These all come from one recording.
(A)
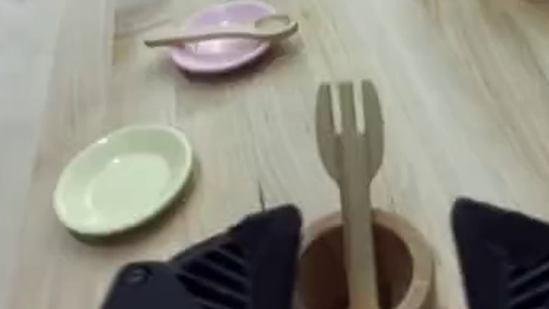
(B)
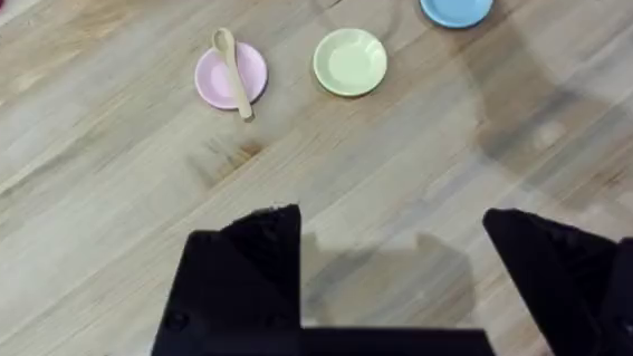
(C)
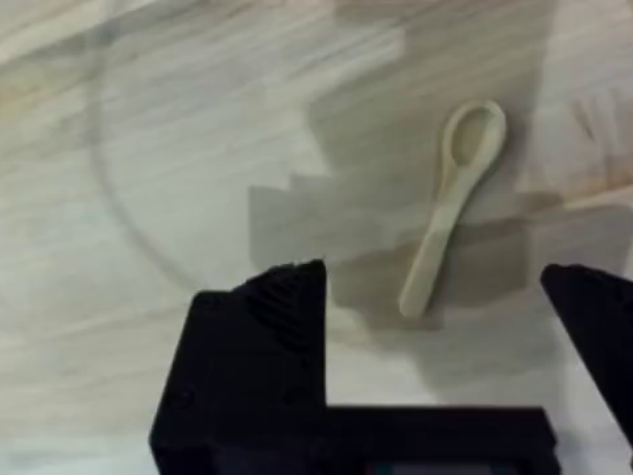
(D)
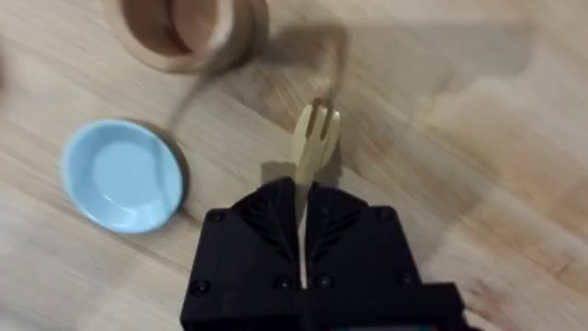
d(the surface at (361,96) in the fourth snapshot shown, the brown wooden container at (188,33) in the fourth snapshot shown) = 113 millimeters
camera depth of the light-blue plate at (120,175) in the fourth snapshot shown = 228 millimeters
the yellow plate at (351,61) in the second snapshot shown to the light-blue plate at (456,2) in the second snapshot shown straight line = 136 millimeters
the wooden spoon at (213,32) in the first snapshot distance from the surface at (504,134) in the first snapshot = 207 millimeters
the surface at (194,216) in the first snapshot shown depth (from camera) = 323 millimeters
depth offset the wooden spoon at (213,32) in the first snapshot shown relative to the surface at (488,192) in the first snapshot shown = 130 millimeters
